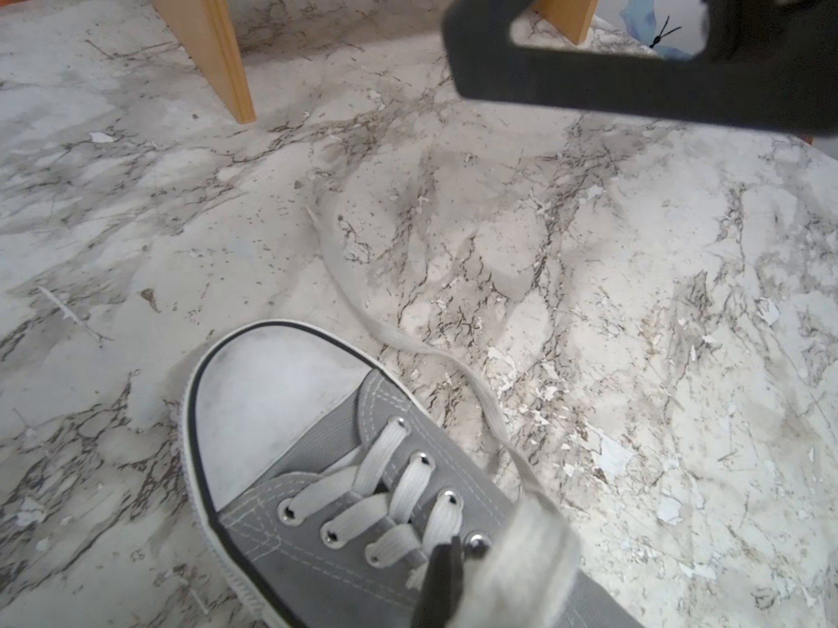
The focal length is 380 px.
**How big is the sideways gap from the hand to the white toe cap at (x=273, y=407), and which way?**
2.6 inches left to line up with the white toe cap at (x=273, y=407).

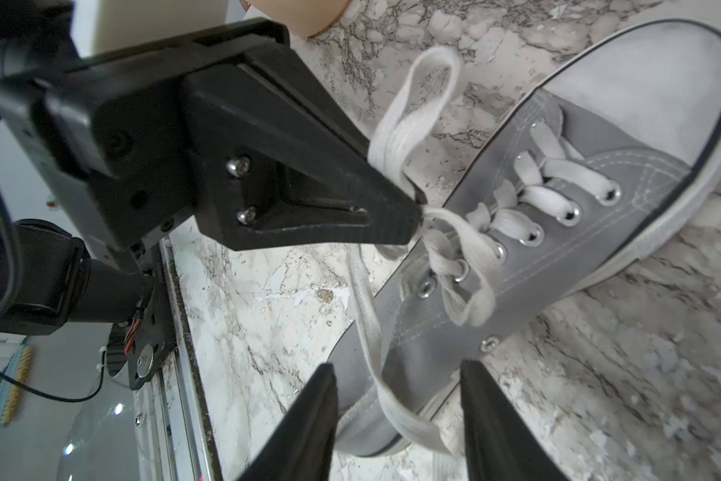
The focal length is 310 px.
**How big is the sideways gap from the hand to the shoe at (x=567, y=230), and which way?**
2.7 inches right to line up with the shoe at (x=567, y=230).

